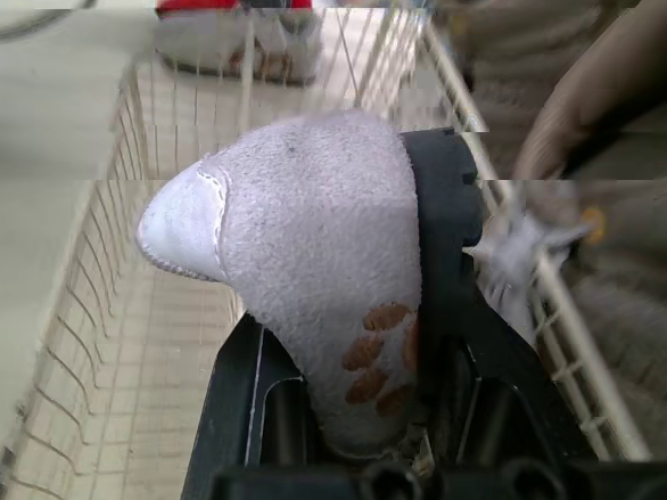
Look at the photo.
The spot at pixel (541, 301) sits deeper in the scene than the spot at pixel (343, 222), by 4.0 centimetres.
The segment joining the spot at pixel (651, 74) and the spot at pixel (216, 204) has a length of 8.6 centimetres.
From the lens, the spot at pixel (372, 399) is about 6.5 centimetres away.
The spot at pixel (651, 74) has a depth from the camera of 8.6 centimetres.
When the spot at pixel (216, 204) and the spot at pixel (136, 436) are compared by camera distance, the farther is the spot at pixel (136, 436).
